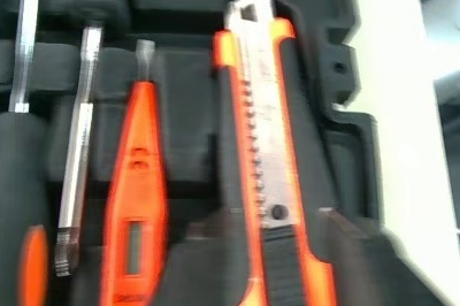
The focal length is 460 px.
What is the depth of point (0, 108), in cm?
15.6
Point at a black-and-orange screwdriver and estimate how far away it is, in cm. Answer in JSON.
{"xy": [136, 221], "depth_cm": 14.2}
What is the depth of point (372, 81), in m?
0.195
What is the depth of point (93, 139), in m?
0.153
